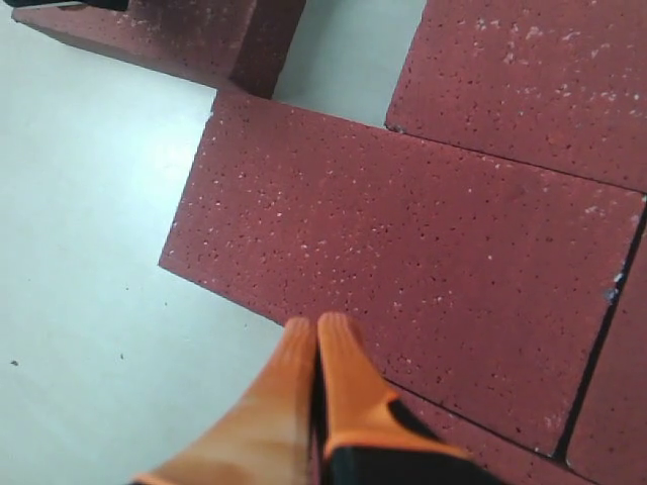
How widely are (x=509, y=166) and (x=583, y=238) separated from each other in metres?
0.046

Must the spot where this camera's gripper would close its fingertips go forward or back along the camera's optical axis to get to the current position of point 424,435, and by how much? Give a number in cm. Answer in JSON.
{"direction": "back", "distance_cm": 4.9}

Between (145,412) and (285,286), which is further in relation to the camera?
(145,412)

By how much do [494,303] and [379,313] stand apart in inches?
2.22

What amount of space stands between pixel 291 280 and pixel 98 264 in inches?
8.14

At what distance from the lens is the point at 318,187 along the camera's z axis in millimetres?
279

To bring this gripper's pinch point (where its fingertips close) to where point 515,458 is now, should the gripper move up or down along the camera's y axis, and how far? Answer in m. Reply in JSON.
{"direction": "down", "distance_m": 0.071}

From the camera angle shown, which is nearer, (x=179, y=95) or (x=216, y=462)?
(x=216, y=462)

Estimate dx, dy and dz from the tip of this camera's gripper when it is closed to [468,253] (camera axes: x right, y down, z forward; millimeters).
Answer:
(71, -17, 120)

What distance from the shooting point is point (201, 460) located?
63 millimetres

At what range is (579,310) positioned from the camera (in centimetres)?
21.7

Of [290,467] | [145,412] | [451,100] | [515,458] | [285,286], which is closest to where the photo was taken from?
[290,467]

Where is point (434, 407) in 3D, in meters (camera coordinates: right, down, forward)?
(0.053, 0.088, 0.236)

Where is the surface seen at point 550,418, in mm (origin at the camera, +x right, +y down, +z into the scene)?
(98, 85, 217)

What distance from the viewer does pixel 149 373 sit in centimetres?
37.1

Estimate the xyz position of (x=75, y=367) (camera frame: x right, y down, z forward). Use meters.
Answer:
(-0.198, 0.117, 0.404)

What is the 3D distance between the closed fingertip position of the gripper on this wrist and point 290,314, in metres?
0.158

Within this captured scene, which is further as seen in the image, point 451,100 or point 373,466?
point 451,100

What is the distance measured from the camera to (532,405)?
22.1cm

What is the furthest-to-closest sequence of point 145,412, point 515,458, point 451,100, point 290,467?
point 145,412
point 451,100
point 515,458
point 290,467

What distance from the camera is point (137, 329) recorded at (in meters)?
0.380

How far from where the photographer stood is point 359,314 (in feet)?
0.852

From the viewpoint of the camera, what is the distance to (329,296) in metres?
0.268

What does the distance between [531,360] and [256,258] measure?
0.500ft

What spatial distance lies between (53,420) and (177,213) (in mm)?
229

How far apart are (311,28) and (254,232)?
0.154m

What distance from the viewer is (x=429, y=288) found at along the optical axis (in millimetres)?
246
